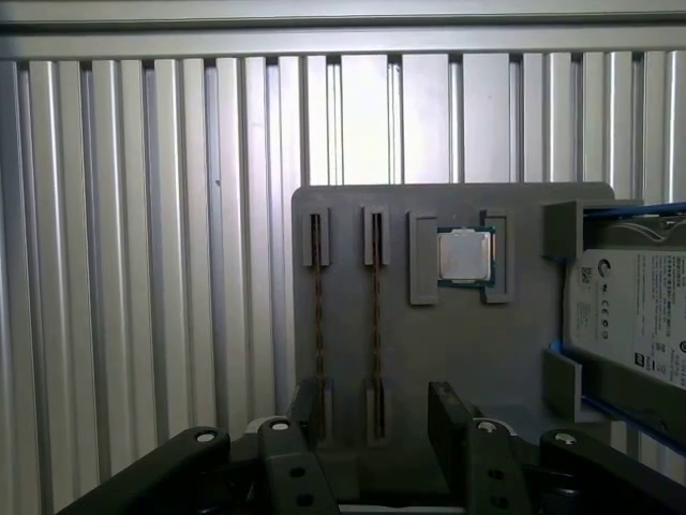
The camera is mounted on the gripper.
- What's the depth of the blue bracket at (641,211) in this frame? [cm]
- 20.1 cm
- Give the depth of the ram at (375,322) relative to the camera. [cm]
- 26.8 cm
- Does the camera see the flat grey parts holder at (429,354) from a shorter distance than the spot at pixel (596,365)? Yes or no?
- no
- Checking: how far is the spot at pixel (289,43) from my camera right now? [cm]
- 27.0 cm
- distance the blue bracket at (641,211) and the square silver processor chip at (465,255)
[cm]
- 9.2 cm
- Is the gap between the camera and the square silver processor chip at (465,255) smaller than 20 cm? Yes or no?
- no
